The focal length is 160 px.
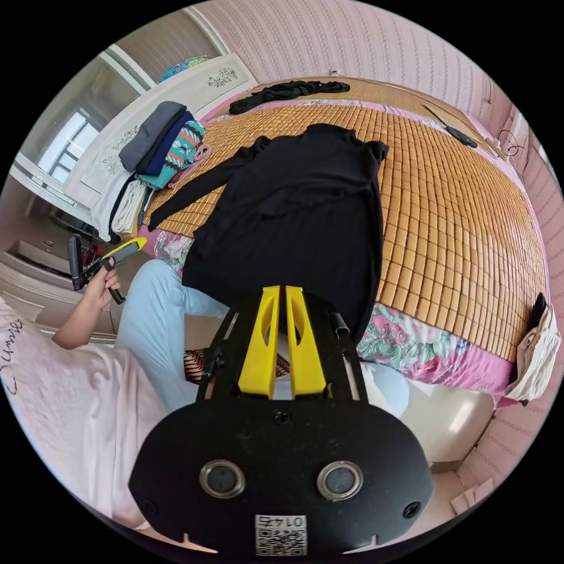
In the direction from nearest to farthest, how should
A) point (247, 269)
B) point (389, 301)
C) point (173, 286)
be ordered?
1. point (389, 301)
2. point (247, 269)
3. point (173, 286)

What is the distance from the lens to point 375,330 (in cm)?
21.8

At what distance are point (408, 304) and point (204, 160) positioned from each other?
74.5cm

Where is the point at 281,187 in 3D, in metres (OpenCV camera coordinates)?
(-0.003, -0.207, 0.307)

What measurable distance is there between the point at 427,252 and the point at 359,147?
0.298 meters

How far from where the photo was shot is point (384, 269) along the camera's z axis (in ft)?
0.749

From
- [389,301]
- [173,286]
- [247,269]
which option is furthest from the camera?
[173,286]

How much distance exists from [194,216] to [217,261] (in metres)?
0.186

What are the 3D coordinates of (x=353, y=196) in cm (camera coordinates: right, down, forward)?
(13.3, -16.8, 26.3)

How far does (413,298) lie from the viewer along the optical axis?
0.206m

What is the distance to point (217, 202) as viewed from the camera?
35.4cm

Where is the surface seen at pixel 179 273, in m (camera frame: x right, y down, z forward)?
(-0.285, -0.037, 0.400)

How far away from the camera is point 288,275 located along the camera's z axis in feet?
0.871

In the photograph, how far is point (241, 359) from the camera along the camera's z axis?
6.8cm

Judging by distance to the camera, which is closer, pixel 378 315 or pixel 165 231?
pixel 378 315

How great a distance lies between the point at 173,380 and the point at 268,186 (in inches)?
17.14

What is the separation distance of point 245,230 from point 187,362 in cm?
31.8

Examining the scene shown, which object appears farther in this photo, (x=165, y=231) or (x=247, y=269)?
(x=165, y=231)

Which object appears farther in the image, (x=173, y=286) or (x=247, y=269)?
(x=173, y=286)

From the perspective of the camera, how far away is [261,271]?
0.281m

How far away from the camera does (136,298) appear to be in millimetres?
297

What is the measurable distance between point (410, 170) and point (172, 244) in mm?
637

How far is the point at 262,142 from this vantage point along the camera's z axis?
0.368 m
